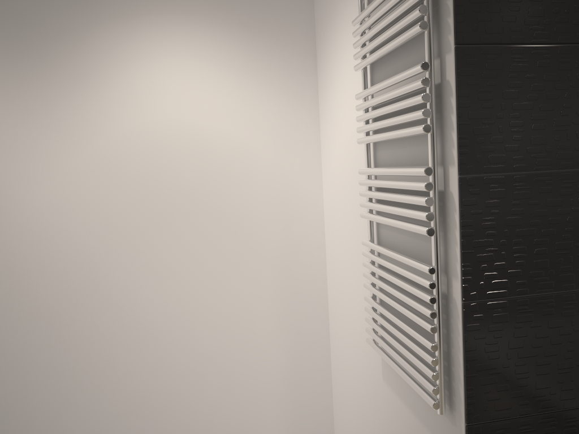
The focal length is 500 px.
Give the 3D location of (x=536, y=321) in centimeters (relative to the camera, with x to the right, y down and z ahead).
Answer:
(56, 28, 114)

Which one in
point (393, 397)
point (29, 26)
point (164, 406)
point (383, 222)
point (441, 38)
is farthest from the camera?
point (164, 406)

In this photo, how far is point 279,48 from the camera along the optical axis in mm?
2188

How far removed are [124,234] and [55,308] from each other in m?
0.41

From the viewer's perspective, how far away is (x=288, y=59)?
2200 millimetres

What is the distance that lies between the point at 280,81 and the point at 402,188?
110 cm

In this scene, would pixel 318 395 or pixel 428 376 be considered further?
pixel 318 395

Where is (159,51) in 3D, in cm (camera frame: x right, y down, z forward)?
(-54, -62, 210)

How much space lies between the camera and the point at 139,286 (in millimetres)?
2136

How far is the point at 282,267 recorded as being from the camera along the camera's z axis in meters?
2.25

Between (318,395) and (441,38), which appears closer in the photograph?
(441,38)

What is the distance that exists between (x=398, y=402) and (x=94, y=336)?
4.26 feet

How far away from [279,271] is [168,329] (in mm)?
540

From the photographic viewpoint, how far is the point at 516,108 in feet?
3.62

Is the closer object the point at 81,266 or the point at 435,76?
the point at 435,76

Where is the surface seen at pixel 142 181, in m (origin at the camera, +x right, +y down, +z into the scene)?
(-0.62, -0.08, 2.11)

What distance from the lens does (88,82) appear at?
205 cm

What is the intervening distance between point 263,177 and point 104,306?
0.87m

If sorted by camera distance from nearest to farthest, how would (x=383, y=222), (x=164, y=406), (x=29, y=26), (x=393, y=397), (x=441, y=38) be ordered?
(x=441, y=38)
(x=383, y=222)
(x=393, y=397)
(x=29, y=26)
(x=164, y=406)

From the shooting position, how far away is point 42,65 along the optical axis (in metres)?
2.02

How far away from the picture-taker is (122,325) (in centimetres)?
213

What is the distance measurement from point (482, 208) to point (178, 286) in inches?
56.8

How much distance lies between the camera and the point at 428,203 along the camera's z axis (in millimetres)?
1138
